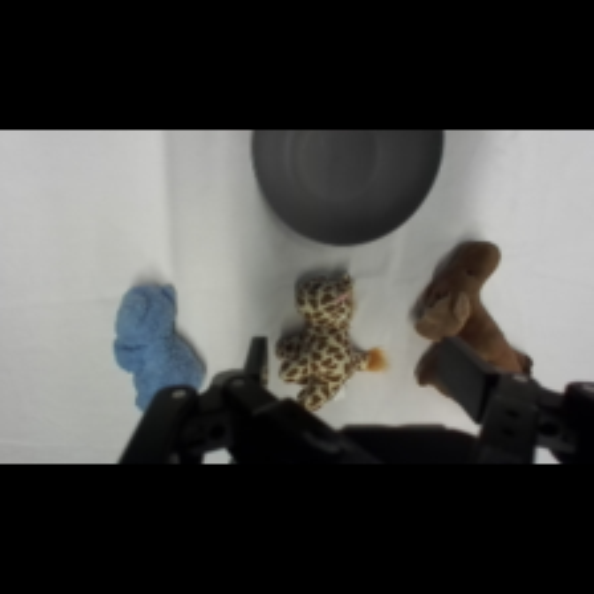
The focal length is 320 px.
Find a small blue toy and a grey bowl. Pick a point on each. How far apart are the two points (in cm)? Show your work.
Small blue toy: at (152, 343), depth ≈ 36.3 cm
Grey bowl: at (348, 184), depth ≈ 35.3 cm
Offset in the image plane ≈ 28.3 cm
Depth offset = 36.3 − 35.3 = 1.0 cm
Distance = √(offset in the image plane² + depth offset²) = √(28.3² + 1.0²) = 28.3 cm
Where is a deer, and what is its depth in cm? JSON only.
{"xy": [465, 311], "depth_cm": 34.1}
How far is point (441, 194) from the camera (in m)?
0.36
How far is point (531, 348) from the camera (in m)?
0.42
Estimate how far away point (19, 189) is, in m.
0.36
